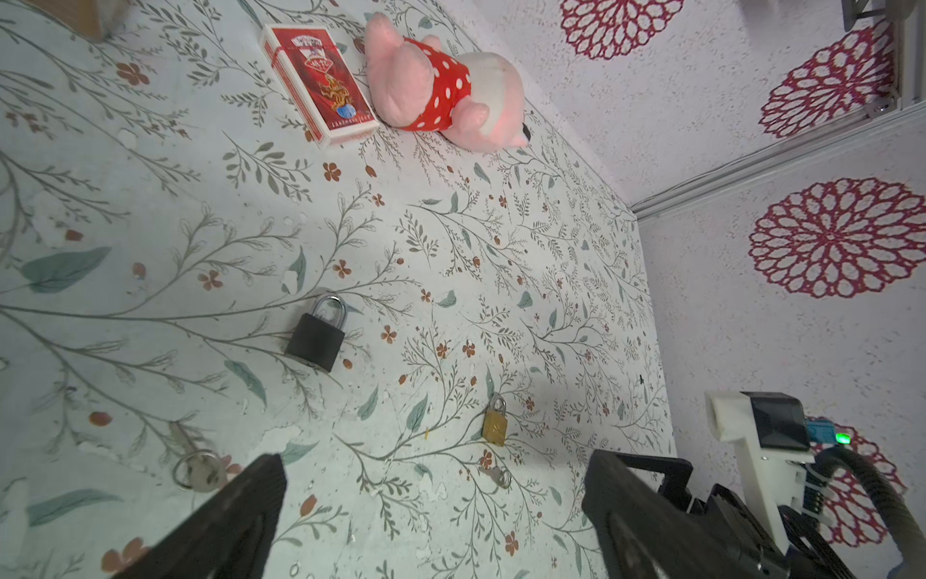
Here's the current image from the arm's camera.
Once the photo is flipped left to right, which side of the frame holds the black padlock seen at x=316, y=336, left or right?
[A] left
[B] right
[B] right
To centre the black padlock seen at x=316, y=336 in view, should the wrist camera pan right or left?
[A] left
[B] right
[A] left
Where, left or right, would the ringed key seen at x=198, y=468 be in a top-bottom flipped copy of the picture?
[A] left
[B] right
[A] left
